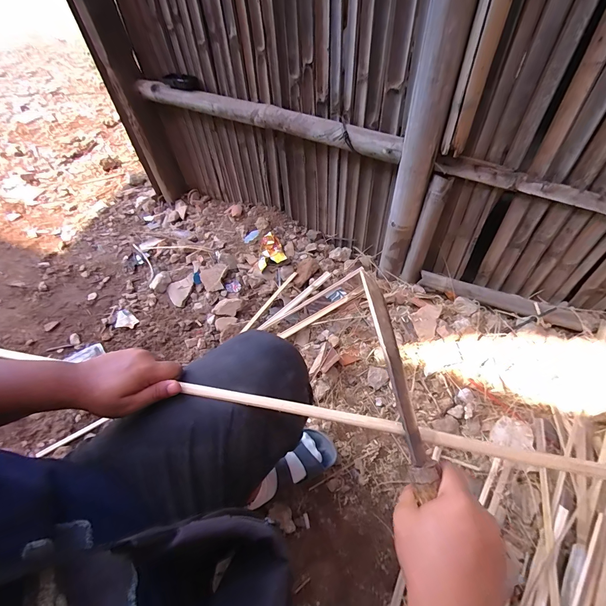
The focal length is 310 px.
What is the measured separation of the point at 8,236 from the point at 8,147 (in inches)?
34.39

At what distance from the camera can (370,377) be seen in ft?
2.662

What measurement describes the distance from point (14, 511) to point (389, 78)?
88.2 cm

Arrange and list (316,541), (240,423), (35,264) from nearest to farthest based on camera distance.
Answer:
(240,423)
(316,541)
(35,264)

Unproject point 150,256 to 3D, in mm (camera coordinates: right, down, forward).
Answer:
(-559, -172, 1130)

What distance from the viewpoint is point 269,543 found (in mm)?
289

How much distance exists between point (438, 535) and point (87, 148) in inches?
84.90

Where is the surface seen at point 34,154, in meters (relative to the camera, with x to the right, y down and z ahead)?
(-1.446, -0.802, 1.660)

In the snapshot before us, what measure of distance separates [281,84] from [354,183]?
1.024 ft

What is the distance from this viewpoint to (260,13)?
0.711 meters

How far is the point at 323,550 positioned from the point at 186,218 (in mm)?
1144

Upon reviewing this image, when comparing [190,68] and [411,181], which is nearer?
[411,181]

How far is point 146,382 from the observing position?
37.8cm

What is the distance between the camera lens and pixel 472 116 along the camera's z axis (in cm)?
61.0

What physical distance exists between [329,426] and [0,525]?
0.633 meters

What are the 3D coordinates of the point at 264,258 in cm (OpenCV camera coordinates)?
(-12.7, -14.5, 100.2)

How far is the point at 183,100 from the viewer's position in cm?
91.6

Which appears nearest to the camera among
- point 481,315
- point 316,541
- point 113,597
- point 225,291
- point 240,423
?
point 113,597

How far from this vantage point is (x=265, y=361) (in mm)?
407

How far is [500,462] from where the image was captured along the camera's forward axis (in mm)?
653

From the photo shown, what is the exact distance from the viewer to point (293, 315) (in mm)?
929

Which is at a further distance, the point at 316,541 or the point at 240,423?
the point at 316,541

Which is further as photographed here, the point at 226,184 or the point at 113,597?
the point at 226,184
